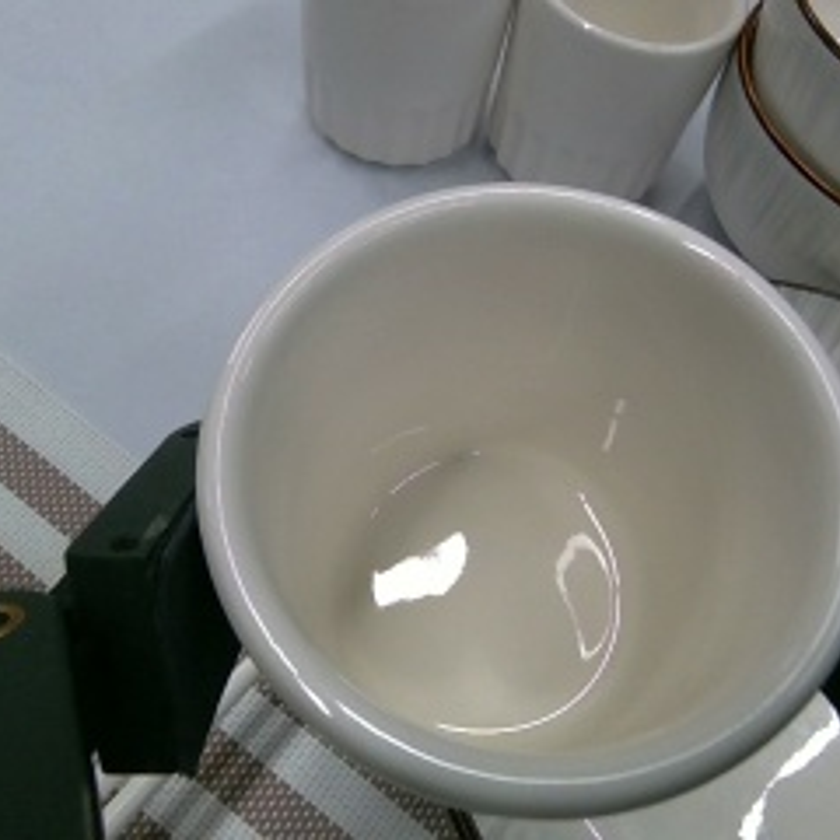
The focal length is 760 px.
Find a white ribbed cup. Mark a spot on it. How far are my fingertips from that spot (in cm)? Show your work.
Where the fingertips would meet: at (502, 470), depth ≈ 11.4 cm
White ribbed cup: at (519, 435), depth ≈ 11.6 cm
Forward = object depth - fingertip depth = 11.6 - 11.4 = 0.2 cm
Right of the fingertips ≈ 0.3 cm
Down from the fingertips ≈ -0.5 cm
Total distance = √(forward² + right² + down²) = √(0.2² + 0.3² + (-0.5)²) = 0.6 cm
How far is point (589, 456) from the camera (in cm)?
11.2
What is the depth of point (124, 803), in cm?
16.6
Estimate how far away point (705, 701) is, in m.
0.072
